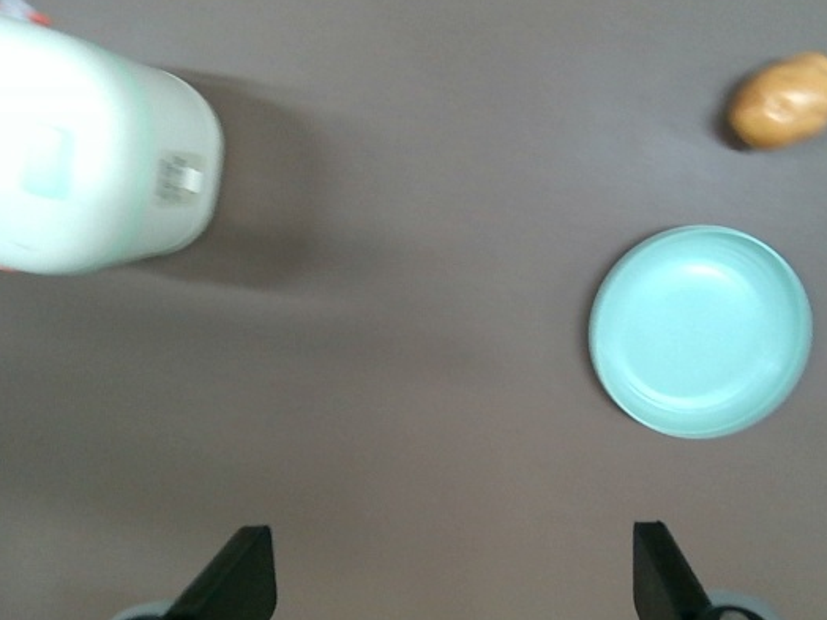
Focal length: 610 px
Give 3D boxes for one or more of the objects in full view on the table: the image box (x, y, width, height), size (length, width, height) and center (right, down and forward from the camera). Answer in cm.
turquoise plate: [589, 226, 224, 213], [20.1, 19.4, 1.8], [26.4, 2.2, 53.9] cm

